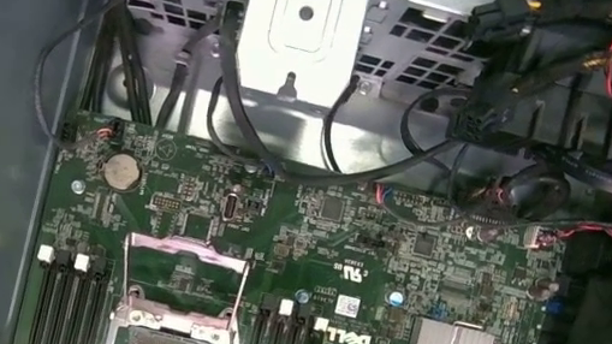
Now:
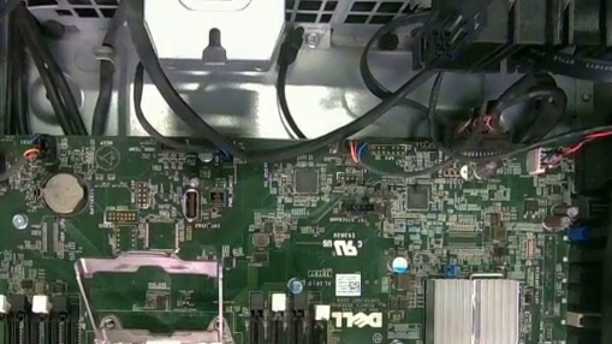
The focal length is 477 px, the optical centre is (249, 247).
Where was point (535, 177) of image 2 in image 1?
[529, 250]
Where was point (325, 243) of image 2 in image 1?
[336, 266]
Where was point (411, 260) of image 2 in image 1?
[407, 297]
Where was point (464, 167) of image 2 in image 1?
[470, 228]
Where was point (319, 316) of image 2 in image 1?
[317, 327]
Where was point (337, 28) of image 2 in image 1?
[388, 82]
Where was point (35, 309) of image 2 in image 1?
[77, 266]
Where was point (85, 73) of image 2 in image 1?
[161, 71]
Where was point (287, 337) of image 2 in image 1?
[286, 339]
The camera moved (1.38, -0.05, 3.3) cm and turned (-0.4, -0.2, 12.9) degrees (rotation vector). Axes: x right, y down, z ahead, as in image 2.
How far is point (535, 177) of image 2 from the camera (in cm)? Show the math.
Match in image 1: (529, 250)
Lens distortion: small
Corrected for the turn = (529, 250) rotated by (0.4, 0.2, -12.9) degrees = (525, 184)
Parallax in x = 525 − 535 = -10 px
Pixels from centre = 525 − 249 = 276 px
Depth = (focal length × move right − pixels from centre × move ahead) ÷ parallax = (477 × 1.38 − 276 × 3.3) ÷ (-10) = (658.26 − 910.8) ÷ (-10) = -252.54 ÷ (-10) = 25.3 cm
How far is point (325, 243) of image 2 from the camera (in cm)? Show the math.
Match in image 1: (336, 266)
Lens distortion: small
Corrected for the turn = (336, 266) rotated by (0.4, 0.2, -12.9) degrees = (339, 243)
Parallax in x = 339 − 325 = 14 px
Pixels from centre = 339 − 249 = 90 px
Depth = (focal length × move right − pixels from centre × move ahead) ÷ parallax = (477 × 1.38 − 90 × 3.3) ÷ 14 = (658.26 − 297) ÷ 14 = 361.26 ÷ 14 = 25.8 cm
